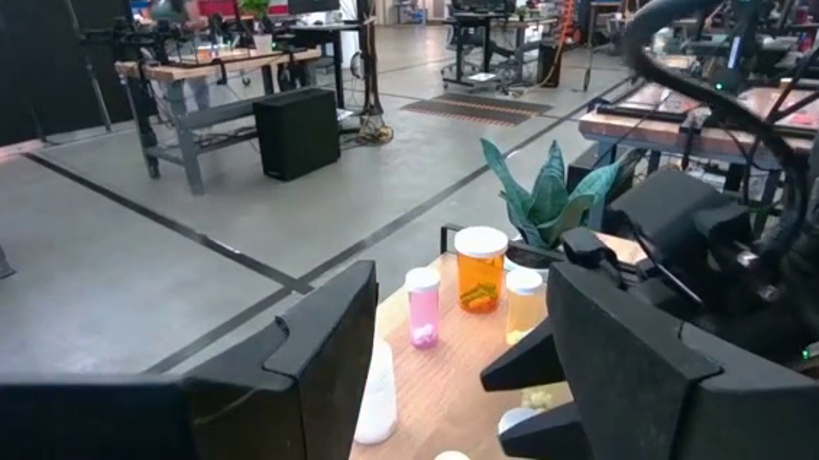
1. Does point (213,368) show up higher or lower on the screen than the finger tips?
Lower
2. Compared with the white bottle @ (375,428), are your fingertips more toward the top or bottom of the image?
Top
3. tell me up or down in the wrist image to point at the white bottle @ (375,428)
Down
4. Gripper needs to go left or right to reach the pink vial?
Left
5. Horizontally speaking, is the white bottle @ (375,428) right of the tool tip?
Nope
